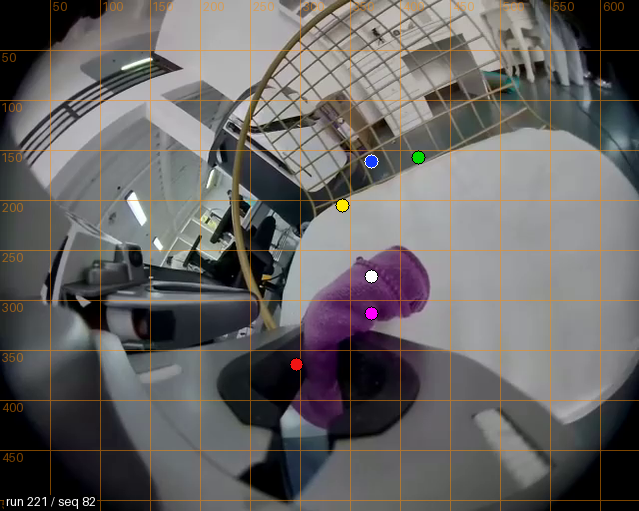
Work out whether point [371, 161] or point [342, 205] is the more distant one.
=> Between point [342, 205] and point [371, 161], the one that lies farther from the camera is point [371, 161].
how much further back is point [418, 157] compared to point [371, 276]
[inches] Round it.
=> The range offset of point [418, 157] beyond point [371, 276] is 30 in.
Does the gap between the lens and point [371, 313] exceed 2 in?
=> yes
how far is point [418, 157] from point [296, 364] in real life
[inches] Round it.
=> The direct distance between point [296, 364] and point [418, 157] works out to 48 in.
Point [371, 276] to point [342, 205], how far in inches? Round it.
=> The 3D distance between point [371, 276] and point [342, 205] comes to 8 in.
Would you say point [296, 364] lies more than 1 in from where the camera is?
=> yes
